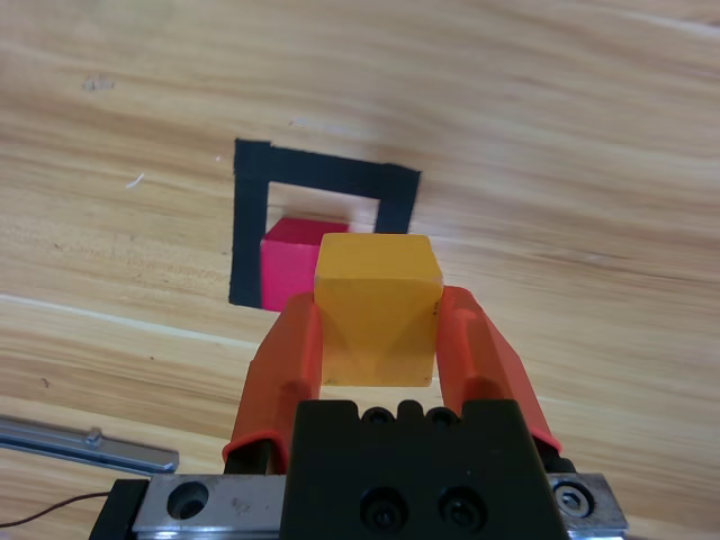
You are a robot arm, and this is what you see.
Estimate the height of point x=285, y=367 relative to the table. 15.3 cm
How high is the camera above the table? 24.1 cm
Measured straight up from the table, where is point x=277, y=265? 4.1 cm
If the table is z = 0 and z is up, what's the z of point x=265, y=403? 16.6 cm
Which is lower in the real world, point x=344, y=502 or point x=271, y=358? point x=271, y=358
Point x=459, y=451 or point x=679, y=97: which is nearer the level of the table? point x=679, y=97
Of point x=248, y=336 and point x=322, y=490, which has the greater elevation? point x=322, y=490
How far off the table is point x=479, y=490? 19.2 cm
